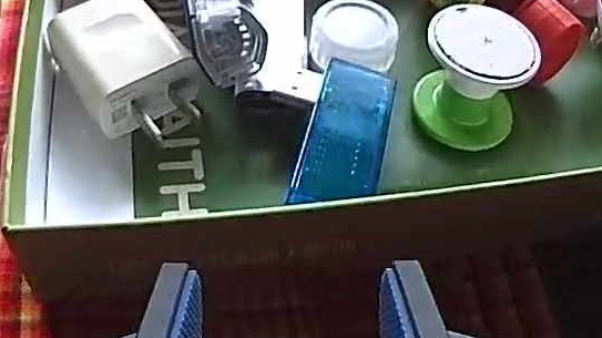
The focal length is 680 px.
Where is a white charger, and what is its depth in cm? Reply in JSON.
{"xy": [122, 61], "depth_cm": 19.3}
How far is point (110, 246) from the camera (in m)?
0.146
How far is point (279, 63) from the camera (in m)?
0.211
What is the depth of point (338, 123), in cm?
18.7
